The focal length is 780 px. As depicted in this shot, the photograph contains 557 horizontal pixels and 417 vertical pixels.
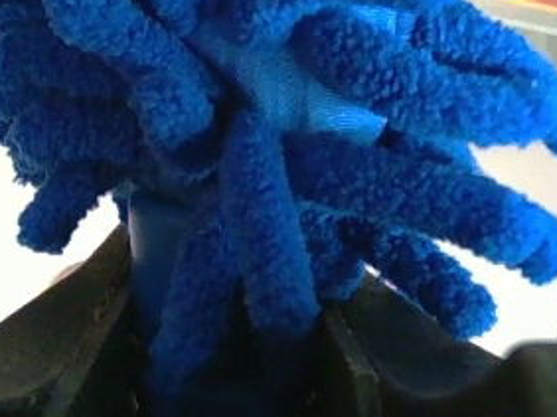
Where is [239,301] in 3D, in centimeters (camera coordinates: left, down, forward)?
(0.5, 1.1, 9.6)

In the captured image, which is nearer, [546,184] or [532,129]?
[532,129]

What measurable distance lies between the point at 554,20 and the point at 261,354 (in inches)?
25.78

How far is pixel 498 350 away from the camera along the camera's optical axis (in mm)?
711

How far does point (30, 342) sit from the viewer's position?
0.08 meters

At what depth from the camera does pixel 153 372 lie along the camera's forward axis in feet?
0.33

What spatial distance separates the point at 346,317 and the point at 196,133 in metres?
0.03

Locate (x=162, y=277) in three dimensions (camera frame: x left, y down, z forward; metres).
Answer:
(0.015, 0.009, 0.102)

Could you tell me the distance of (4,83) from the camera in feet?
0.32

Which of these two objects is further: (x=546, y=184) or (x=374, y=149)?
(x=546, y=184)

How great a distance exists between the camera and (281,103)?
0.09 m

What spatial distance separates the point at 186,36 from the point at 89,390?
0.04m

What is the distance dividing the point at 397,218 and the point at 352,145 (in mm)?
10

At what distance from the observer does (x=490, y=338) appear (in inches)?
27.95

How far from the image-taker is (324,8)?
87 mm

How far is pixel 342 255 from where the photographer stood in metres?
0.10

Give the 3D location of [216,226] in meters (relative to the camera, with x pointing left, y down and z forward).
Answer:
(0.008, 0.002, 0.094)

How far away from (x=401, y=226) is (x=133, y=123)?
0.04 meters

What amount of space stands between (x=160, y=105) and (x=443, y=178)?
0.03 metres

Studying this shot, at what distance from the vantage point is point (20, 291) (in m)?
0.52
